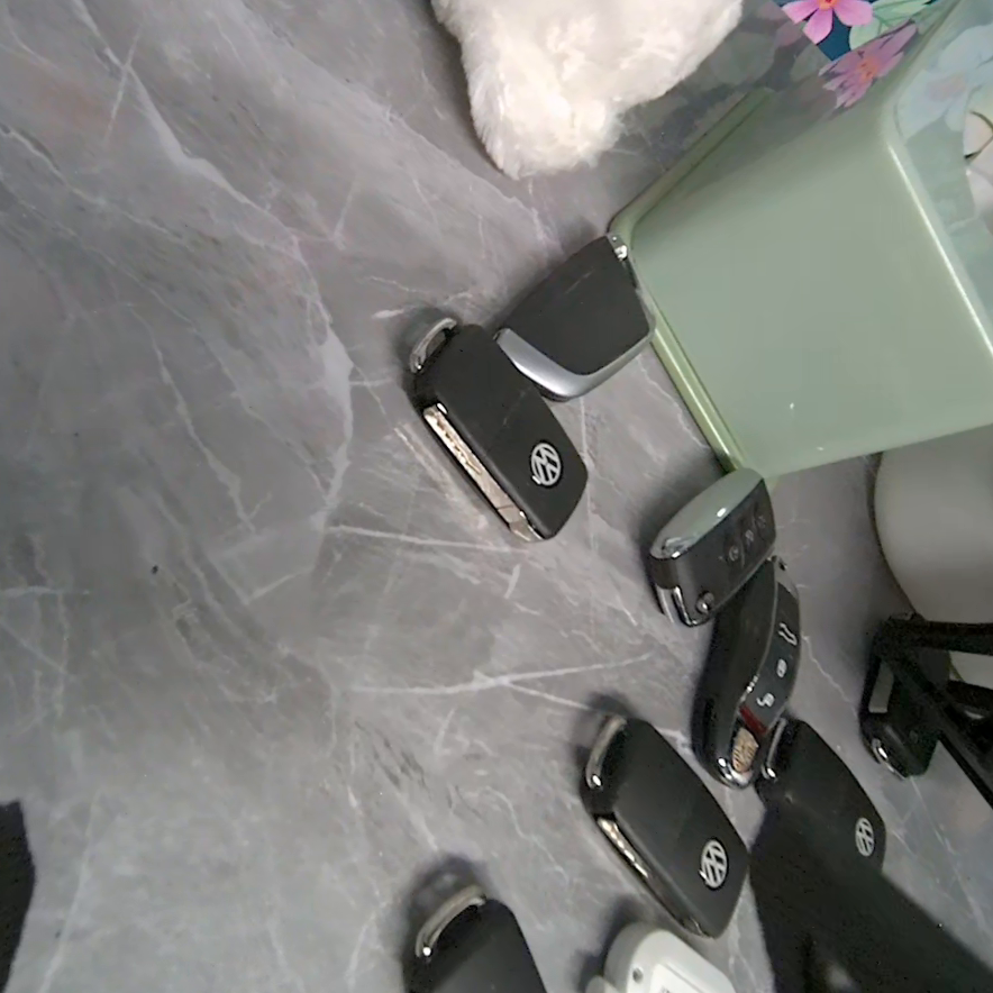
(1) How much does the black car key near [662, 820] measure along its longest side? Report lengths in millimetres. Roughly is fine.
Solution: Approximately 67 millimetres
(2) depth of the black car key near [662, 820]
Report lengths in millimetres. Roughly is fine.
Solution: Approximately 224 millimetres
